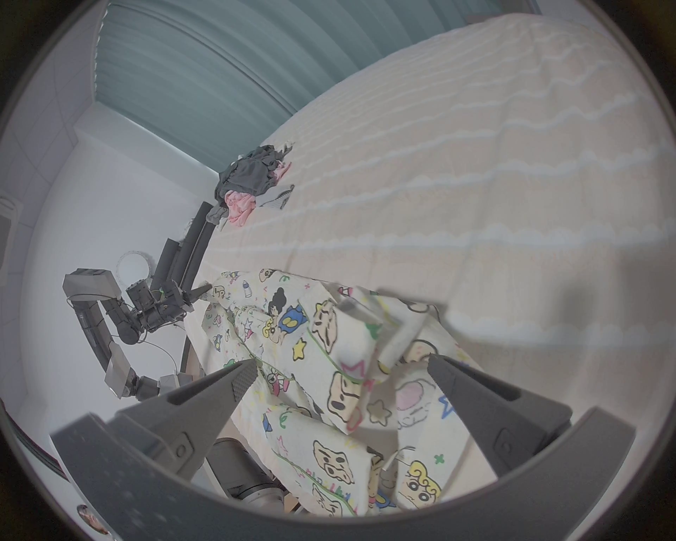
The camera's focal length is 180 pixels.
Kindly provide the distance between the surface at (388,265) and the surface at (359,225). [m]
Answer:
0.075 m
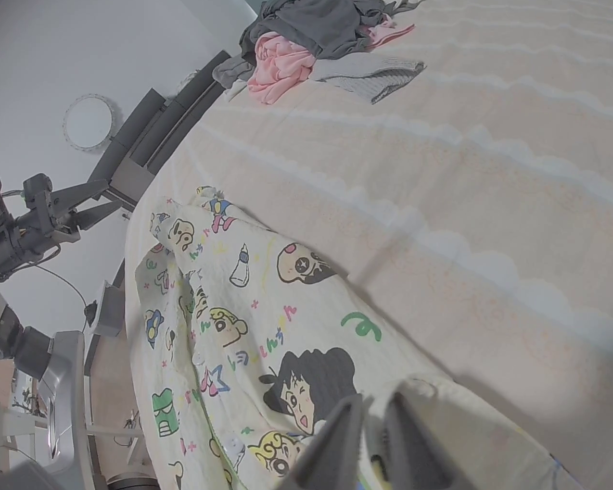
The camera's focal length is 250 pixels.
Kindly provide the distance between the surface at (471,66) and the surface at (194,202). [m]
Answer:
0.365 m
